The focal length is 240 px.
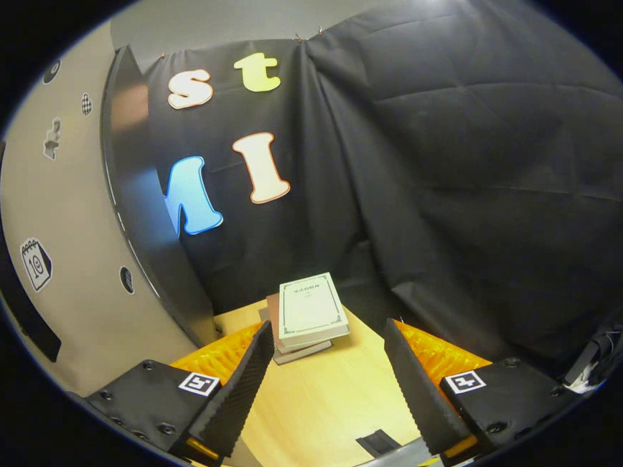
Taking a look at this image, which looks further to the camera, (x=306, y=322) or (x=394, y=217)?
(x=394, y=217)

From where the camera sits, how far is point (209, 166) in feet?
2.51

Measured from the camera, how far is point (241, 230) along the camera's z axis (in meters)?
0.84

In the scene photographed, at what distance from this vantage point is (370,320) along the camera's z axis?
0.96 m

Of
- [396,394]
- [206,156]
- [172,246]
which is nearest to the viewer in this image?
[396,394]

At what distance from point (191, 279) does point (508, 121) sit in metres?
1.06

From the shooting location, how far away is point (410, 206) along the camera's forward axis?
76.7cm

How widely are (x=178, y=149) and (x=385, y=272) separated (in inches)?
37.31

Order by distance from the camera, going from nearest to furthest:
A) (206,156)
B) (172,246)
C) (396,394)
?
(396,394) < (172,246) < (206,156)

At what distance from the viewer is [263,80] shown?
799mm

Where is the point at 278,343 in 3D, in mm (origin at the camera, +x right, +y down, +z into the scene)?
(-89, 323, 531)

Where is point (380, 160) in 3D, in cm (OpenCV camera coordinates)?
(24.6, -30.0, 76.6)

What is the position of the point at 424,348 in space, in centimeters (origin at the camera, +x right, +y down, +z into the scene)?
(5.9, 7.1, 9.9)

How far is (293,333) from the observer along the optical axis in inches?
19.58

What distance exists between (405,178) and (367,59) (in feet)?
1.95

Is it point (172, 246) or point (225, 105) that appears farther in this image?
point (225, 105)

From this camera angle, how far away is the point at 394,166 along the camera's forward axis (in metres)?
0.76

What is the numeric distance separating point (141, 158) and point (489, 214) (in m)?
0.98

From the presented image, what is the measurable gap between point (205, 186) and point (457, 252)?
0.95m

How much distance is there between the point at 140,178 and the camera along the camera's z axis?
0.38 metres

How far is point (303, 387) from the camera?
439 mm

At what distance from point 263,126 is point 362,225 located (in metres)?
0.61
